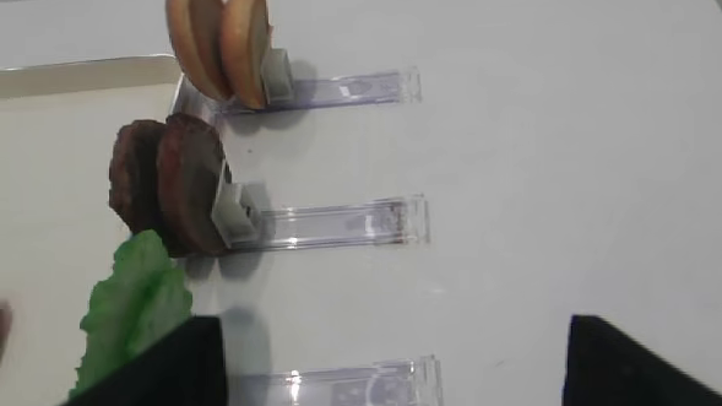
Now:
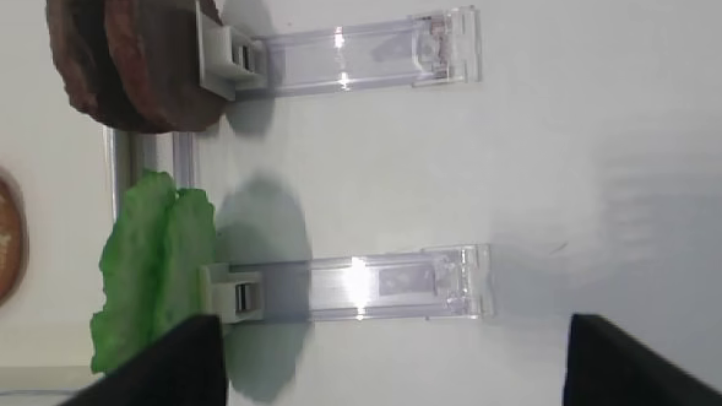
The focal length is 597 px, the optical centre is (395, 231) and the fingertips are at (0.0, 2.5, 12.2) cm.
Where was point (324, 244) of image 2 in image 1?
[284, 364]
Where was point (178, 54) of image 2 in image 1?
[202, 186]
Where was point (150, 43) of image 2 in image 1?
[187, 162]
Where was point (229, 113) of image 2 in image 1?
[221, 261]
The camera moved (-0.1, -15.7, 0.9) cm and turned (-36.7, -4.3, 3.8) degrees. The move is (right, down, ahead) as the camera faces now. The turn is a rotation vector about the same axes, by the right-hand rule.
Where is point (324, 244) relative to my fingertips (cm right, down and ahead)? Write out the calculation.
Match in image 1: (284, 364)
Lens distortion: small
Corrected for the turn = (284, 364) rotated by (36.7, 4.3, -3.8) degrees = (322, -29)
Shift in y = -29 - 244 = -273 px
Pixels from centre = -29 - 231 = -260 px
Depth = (focal length * move down - pixels from centre * move ahead) / shift = (597 * (-15.7) - (-260) * 0.9) / (-273) = (-9372.9 - (-234)) / (-273) = -9138.9 / (-273) = 33.5 cm
Right of the camera = (x - centre x) * depth / focal length = (324 - 395) * 33.5 / 597 = -4.0 cm
Down from the camera = (y - centre y) * depth / focal length = (244 - 231) * 33.5 / 597 = 0.7 cm
Offset = (right, down, depth) - fingertips = (-4.0, 0.7, 33.5) - (0.0, 2.5, 12.2) = (-4.0, -1.8, 21.3) cm
Between the fingers? no
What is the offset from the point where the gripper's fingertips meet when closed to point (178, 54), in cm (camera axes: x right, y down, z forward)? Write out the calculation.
Match in image 1: (202, 186)
Lens distortion: small
Corrected for the turn = (202, 186) rotated by (36.7, 4.3, -3.8) degrees = (183, -262)
Shift in y = -262 - 54 = -316 px
Pixels from centre = -262 - 231 = -493 px
Depth = (focal length * move down - pixels from centre * move ahead) / shift = (597 * (-15.7) - (-493) * 0.9) / (-316) = (-9372.9 - (-443.7)) / (-316) = -8929.2 / (-316) = 28.3 cm
Right of the camera = (x - centre x) * depth / focal length = (178 - 395) * 28.3 / 597 = -10.3 cm
Down from the camera = (y - centre y) * depth / focal length = (54 - 231) * 28.3 / 597 = -8.4 cm
Offset = (right, down, depth) - fingertips = (-10.3, -8.4, 28.3) - (0.0, 2.5, 12.2) = (-10.3, -10.9, 16.1) cm
Between the fingers? no
